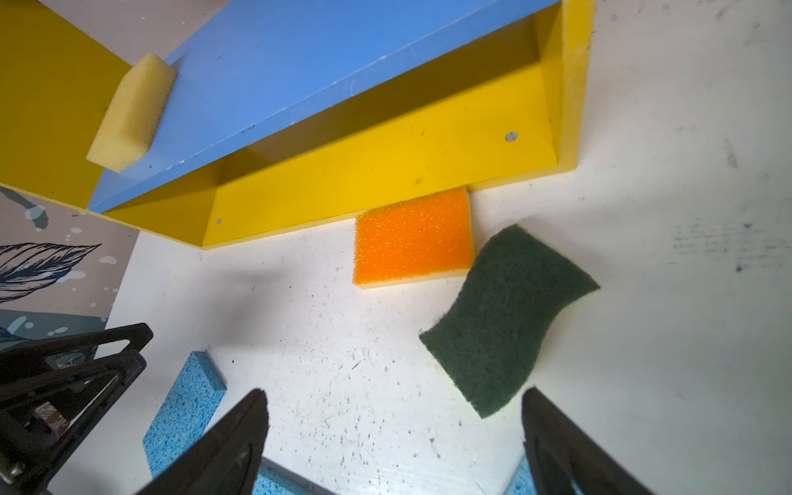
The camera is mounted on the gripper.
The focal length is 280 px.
- Find the distance between the loose wavy sponge and the camera. Use centimeters. A rough figure will do. Number only.
= 19
- Is the loose wavy sponge sitting left or right of the fingertips?
= right
